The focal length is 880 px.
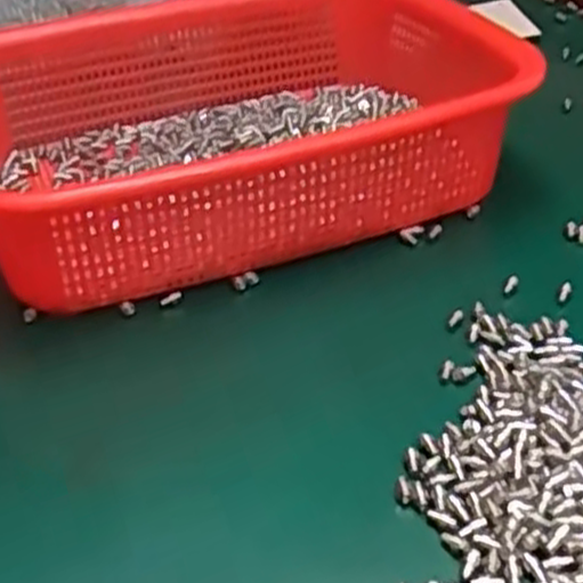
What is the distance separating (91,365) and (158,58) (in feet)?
0.689

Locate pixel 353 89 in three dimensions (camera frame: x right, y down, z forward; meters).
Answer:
(0.039, -0.127, 0.545)

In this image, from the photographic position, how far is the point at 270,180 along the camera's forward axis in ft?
1.208

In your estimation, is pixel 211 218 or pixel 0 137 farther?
pixel 0 137

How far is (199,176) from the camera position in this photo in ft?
1.139

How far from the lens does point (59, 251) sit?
0.357 m

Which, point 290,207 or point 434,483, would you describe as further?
point 290,207

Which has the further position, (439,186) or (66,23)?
(66,23)

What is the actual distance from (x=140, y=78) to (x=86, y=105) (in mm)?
36

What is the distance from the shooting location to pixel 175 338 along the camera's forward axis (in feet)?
1.267

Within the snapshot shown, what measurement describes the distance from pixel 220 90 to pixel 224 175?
0.670 ft

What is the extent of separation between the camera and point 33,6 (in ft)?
1.924

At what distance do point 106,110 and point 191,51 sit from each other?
2.41 inches

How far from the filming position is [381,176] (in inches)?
15.63

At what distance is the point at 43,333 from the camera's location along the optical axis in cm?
39.4

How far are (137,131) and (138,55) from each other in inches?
1.74

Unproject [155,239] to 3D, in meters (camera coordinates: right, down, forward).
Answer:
(-0.058, -0.022, 0.370)

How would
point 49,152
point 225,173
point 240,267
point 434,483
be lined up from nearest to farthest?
point 434,483 → point 225,173 → point 240,267 → point 49,152

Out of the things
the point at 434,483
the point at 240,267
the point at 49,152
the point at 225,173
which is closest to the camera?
the point at 434,483

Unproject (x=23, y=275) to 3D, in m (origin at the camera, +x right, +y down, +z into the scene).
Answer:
(-0.113, -0.007, 0.367)

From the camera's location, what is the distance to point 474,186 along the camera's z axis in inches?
17.12

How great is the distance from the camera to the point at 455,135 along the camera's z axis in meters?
0.405

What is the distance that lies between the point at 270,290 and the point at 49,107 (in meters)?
0.195
